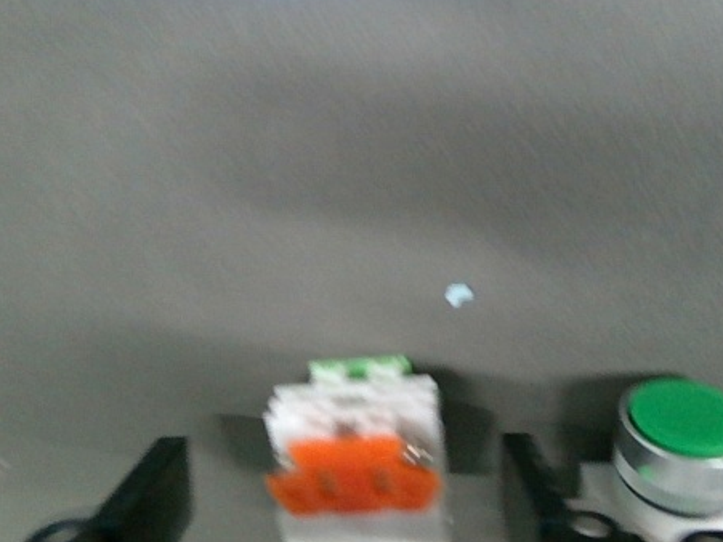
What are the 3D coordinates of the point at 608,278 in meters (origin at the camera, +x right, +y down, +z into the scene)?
(0.055, 0.002, 0.135)

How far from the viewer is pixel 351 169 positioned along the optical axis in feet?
0.43

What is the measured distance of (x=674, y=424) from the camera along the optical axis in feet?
0.42

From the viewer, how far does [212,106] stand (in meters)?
0.13

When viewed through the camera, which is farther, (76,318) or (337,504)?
(76,318)

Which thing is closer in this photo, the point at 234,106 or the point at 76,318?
the point at 234,106

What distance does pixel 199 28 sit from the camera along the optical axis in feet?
0.40

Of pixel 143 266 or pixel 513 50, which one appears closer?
pixel 513 50

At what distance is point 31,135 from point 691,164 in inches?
5.51

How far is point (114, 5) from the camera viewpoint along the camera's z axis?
12.2cm

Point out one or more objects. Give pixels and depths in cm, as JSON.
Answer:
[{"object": "white-bodied orange-faced button", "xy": [355, 475], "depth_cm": 13.2}]

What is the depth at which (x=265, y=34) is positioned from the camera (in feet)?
0.40

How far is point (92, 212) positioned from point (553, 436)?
0.12m

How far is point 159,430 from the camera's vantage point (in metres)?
0.17

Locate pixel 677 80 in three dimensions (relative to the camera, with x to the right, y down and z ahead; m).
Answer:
(0.061, -0.037, 0.116)

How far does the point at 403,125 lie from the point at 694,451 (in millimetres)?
88

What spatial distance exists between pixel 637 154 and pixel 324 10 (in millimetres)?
69

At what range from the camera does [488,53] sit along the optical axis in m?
0.12
